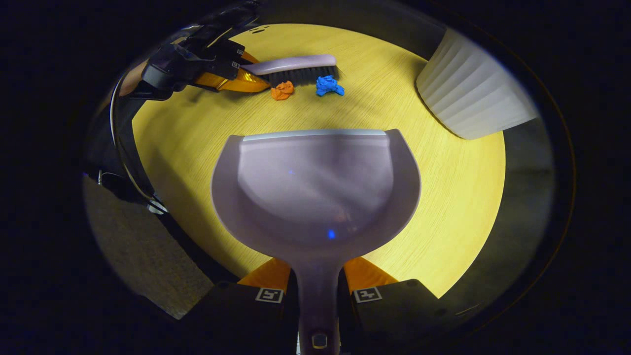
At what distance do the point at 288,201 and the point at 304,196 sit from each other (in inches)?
0.71

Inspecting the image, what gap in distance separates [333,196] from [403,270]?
162 millimetres

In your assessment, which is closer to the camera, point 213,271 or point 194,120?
point 213,271

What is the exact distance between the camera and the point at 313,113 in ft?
0.640

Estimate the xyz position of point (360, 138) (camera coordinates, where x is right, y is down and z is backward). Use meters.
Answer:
(0.051, -0.057, -0.174)

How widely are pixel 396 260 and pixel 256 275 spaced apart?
176 mm

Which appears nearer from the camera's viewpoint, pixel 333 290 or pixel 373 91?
pixel 333 290

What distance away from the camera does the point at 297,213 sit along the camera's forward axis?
16.2 centimetres

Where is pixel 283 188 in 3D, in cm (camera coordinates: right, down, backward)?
(-3.6, 0.9, -16.9)

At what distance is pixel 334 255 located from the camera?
116 mm

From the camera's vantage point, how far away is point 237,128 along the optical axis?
0.196 metres

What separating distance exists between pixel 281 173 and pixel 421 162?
7.36 inches

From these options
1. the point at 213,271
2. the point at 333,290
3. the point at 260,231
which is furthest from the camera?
the point at 213,271

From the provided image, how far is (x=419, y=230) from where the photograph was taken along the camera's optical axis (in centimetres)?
17.0

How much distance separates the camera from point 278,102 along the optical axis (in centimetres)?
19.9

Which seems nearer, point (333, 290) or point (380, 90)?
point (333, 290)

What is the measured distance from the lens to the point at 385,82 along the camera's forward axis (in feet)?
0.655

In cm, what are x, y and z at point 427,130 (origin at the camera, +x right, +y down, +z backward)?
(17.2, -9.0, -18.7)

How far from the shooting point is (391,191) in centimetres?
16.0

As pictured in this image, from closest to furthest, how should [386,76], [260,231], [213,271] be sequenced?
[260,231], [213,271], [386,76]

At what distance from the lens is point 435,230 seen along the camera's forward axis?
0.550ft

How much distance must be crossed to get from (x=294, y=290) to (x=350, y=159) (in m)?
0.152

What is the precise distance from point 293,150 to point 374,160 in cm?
9.5
